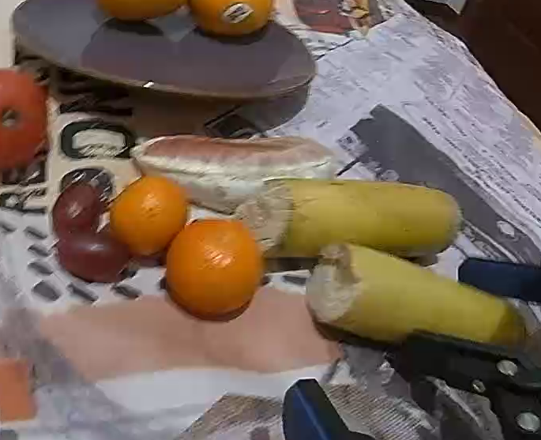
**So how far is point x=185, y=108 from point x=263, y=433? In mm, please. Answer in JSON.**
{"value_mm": 183}

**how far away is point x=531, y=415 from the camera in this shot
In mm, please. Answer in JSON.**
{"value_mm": 128}

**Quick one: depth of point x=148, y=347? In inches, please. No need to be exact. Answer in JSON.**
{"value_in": 6}

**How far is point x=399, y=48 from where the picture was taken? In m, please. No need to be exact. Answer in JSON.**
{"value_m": 0.40}

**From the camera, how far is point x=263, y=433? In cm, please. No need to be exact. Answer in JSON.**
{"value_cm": 15}

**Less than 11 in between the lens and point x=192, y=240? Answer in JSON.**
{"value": true}

